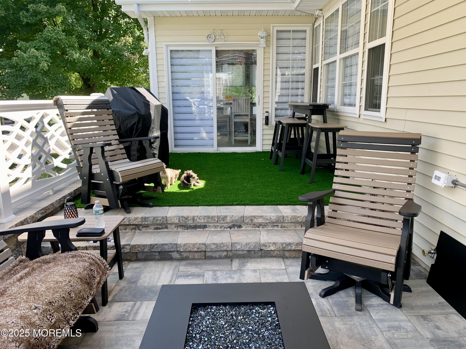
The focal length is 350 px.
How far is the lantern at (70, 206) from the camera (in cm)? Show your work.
Opposite edges: (68, 196), (71, 218)
Real size ≈ 15.5 cm
Size in the image = √((71 − 68)² + (218 − 196)²) = 22 px
Depth = focal length × real size ÷ size in the image = 350 × 15.5 ÷ 22 = 246.6 cm
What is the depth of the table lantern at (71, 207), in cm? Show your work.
Opposite edges: (68, 196), (71, 218)
Real size ≈ 15.4 cm
Size in the image = √((71 − 68)² + (218 − 196)²) = 22 px
Depth = focal length × real size ÷ size in the image = 350 × 15.4 ÷ 22 = 245.0 cm
